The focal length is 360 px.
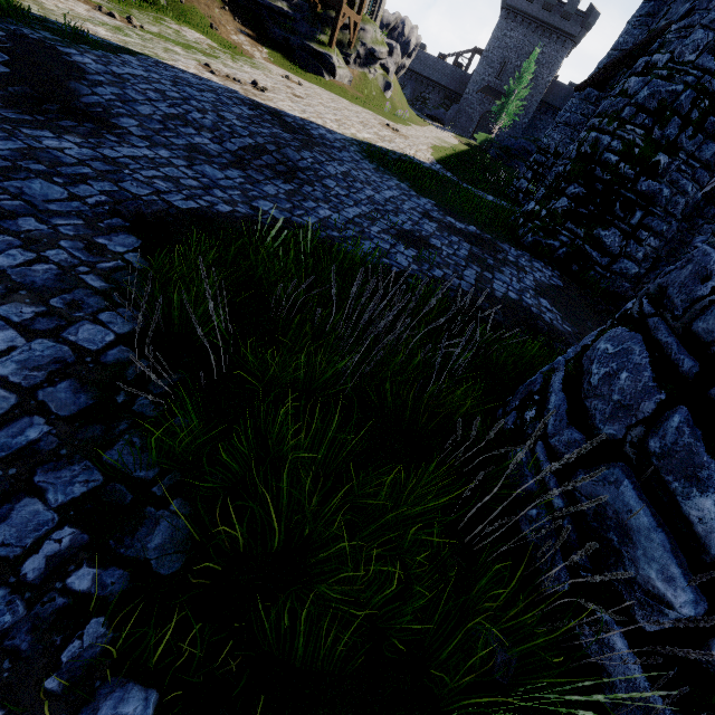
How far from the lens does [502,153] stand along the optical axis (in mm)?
38000

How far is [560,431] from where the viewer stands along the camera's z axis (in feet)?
9.63

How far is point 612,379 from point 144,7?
24.1 meters

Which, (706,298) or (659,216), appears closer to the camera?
(706,298)

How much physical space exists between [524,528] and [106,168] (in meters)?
6.31

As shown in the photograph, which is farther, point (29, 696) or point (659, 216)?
point (659, 216)

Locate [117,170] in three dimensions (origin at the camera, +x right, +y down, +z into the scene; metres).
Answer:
(-3.20, -2.50, 4.77)

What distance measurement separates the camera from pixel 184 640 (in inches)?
68.3

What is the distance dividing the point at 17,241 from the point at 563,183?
41.5 feet

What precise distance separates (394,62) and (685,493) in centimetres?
3719

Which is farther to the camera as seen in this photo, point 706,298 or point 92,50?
point 92,50

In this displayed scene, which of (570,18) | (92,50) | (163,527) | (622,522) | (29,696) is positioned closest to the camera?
(29,696)

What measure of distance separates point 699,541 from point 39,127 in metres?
8.01

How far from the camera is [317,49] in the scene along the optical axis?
21656 millimetres

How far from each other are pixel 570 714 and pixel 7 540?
324cm

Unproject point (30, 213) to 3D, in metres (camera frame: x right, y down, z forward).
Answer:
(-3.15, -1.39, 3.45)

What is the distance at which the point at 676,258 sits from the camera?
1048 centimetres

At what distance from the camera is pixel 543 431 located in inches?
125

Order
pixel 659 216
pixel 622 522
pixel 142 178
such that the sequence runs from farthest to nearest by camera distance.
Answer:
pixel 659 216 → pixel 142 178 → pixel 622 522

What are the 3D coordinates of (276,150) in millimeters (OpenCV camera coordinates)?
(-1803, -4613, 7957)

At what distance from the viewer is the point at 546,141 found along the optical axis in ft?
57.1

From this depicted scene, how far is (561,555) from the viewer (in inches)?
101

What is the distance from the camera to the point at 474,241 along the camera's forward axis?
9180mm
